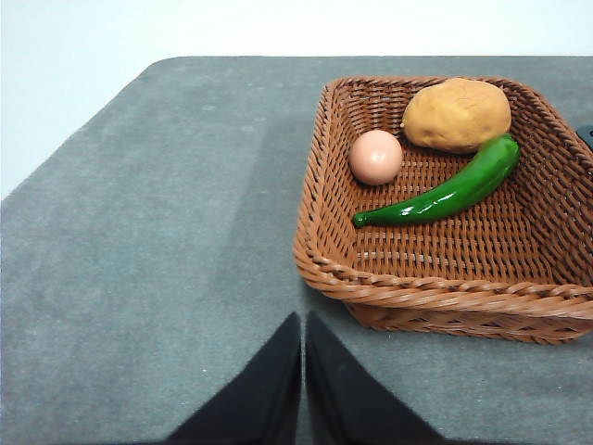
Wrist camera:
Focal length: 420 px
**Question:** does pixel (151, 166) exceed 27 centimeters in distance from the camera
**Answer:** Yes.

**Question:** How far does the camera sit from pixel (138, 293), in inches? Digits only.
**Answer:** 10.9

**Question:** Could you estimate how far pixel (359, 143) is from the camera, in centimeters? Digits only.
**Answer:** 33.7

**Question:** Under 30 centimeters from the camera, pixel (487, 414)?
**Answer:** Yes.

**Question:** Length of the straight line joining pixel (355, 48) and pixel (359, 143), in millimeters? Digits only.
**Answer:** 405

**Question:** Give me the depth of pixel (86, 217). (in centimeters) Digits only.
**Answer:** 34.2

